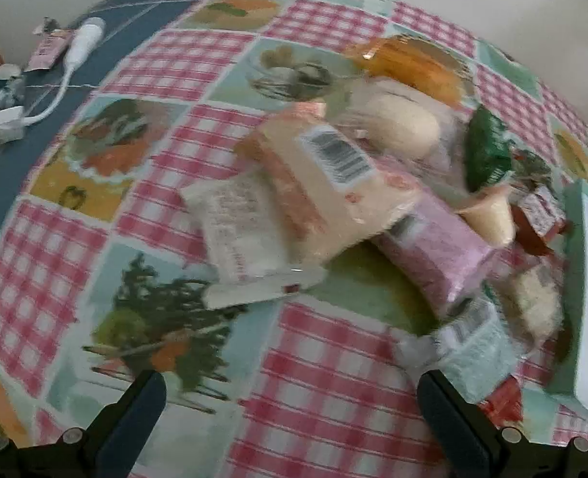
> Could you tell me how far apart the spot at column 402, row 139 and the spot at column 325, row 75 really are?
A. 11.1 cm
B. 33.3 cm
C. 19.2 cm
A
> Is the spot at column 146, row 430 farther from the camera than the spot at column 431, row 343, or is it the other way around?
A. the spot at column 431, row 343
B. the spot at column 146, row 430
A
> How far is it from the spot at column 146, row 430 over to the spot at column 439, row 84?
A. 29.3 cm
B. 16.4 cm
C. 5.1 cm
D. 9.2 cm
A
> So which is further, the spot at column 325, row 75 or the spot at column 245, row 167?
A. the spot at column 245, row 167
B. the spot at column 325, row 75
B
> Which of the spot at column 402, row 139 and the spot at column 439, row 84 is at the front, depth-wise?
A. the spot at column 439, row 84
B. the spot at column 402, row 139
B
